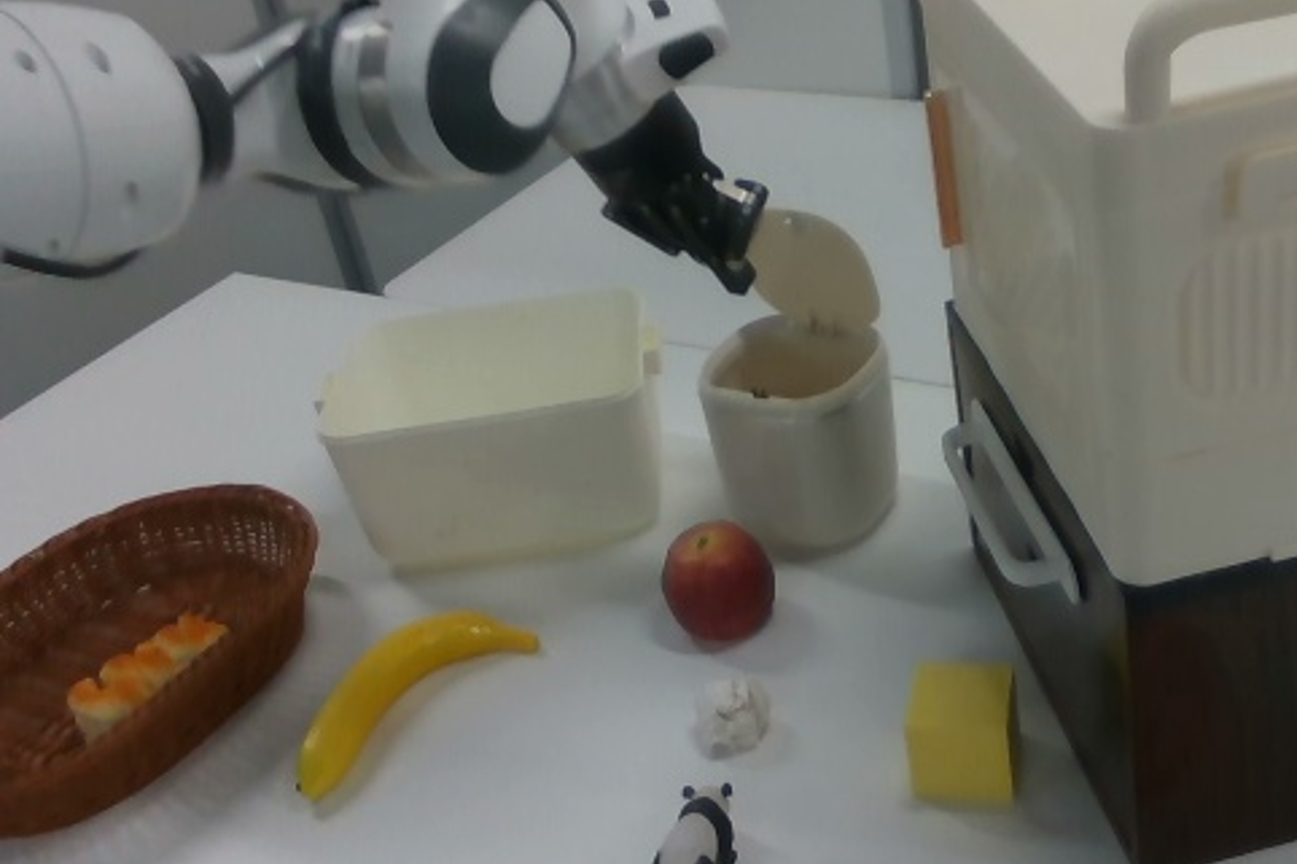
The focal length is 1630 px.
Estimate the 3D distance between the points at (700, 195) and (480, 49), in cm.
22.0
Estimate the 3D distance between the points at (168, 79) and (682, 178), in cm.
37.9
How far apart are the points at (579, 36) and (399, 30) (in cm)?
11.2
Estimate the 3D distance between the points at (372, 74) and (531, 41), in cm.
8.2
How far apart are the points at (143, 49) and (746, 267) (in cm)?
48.9
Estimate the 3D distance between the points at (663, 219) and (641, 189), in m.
0.06
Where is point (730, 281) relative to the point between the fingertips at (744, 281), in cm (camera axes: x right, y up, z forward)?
-0.8, -0.2, -1.7
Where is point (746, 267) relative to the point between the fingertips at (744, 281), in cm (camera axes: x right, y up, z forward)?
0.3, 0.7, -2.2
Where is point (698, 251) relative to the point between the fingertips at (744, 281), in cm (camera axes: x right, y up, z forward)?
-2.8, 1.5, -3.9
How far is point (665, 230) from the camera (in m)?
1.06
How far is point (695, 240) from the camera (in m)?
1.06
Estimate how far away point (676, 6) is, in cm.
95.2
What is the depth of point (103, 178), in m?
0.64
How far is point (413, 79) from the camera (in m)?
0.82
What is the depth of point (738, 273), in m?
1.10
